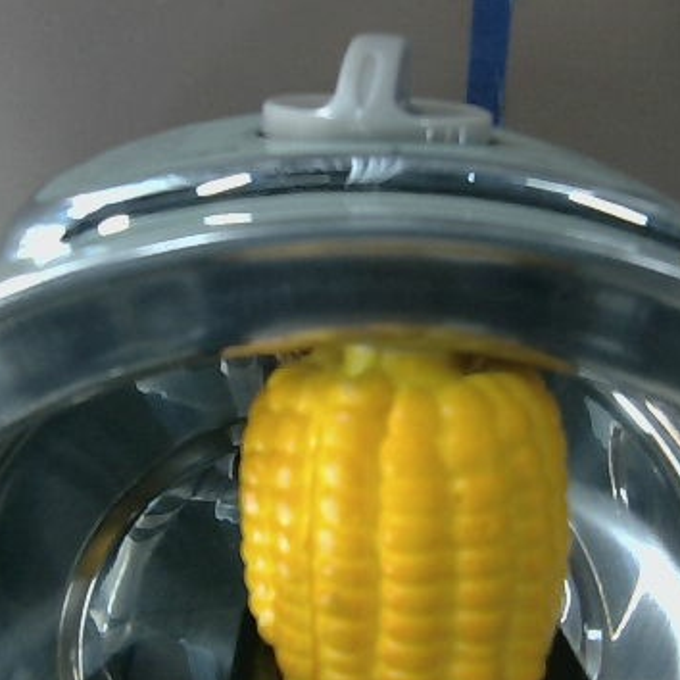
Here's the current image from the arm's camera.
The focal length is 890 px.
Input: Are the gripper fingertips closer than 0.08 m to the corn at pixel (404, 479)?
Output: yes
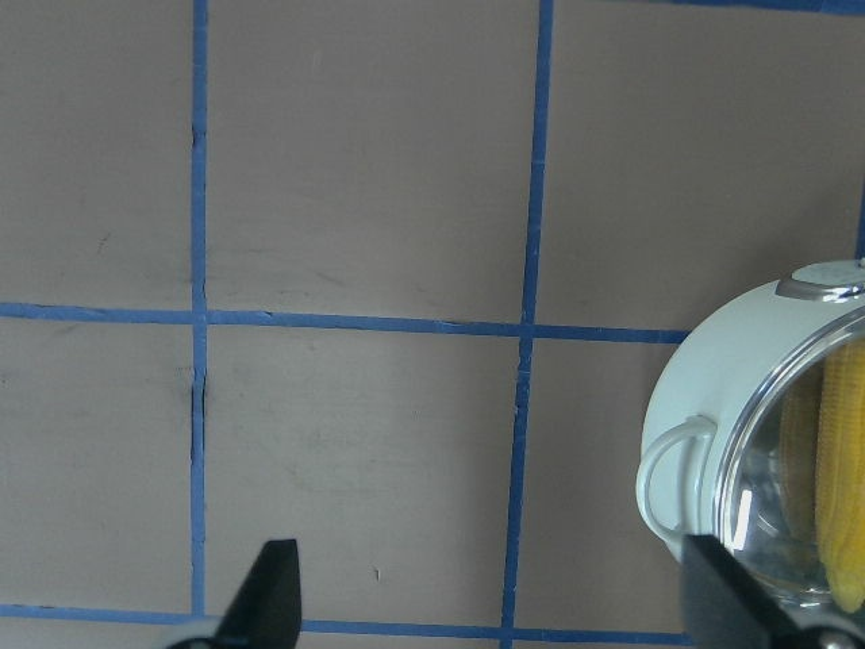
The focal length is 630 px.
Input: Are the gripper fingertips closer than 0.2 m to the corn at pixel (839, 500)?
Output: no
